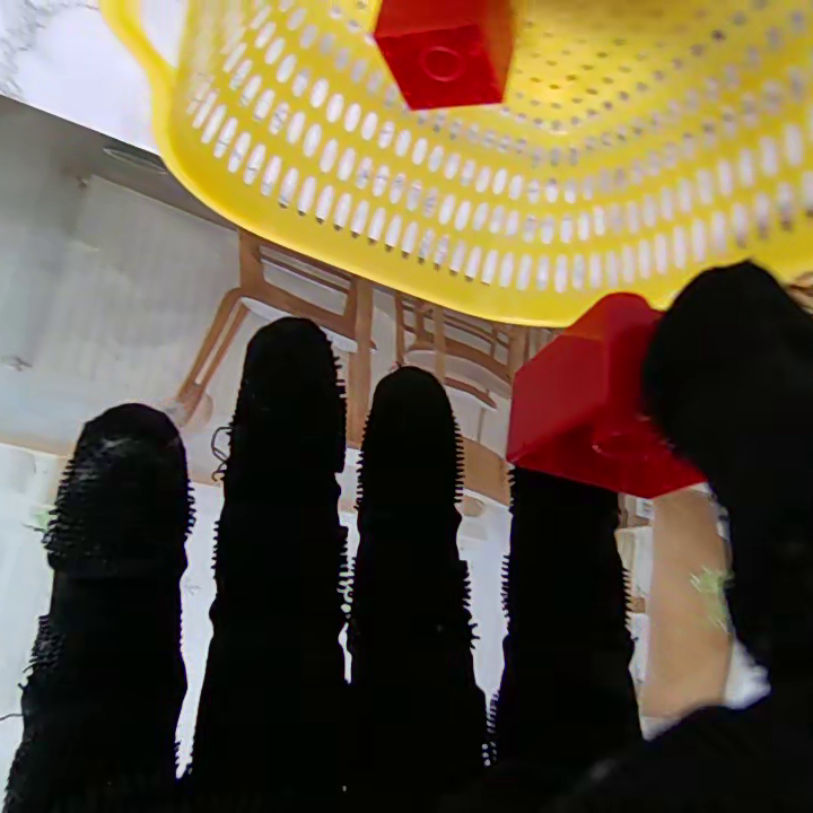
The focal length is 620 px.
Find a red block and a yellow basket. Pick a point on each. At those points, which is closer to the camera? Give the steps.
Red block: pixel (587, 438), depth ~ 9.2 cm
Yellow basket: pixel (713, 133), depth ~ 18.2 cm
Comparison: 9.2 < 18.2
Answer: red block
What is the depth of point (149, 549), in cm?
9.7
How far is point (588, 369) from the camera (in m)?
0.089
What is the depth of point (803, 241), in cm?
16.1
